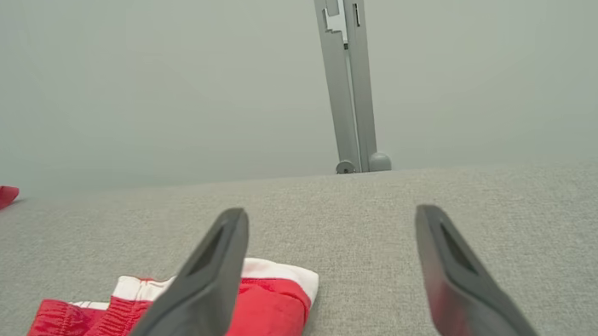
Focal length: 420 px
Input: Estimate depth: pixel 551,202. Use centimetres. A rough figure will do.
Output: In camera coordinates, pixel 551,202 has a depth of 34 centimetres.
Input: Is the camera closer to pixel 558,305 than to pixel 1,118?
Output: Yes
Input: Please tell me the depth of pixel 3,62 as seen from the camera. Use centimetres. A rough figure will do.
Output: Relative to the camera, pixel 3,62 sits at a depth of 82 centimetres.
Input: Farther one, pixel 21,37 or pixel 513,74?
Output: Between pixel 21,37 and pixel 513,74, the more distant from the lens is pixel 21,37.
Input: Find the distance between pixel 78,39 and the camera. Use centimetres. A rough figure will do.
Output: Pixel 78,39 lies at roughly 77 centimetres from the camera.
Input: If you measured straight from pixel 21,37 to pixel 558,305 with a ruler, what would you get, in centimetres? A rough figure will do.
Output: Pixel 21,37 and pixel 558,305 sit about 92 centimetres from each other.
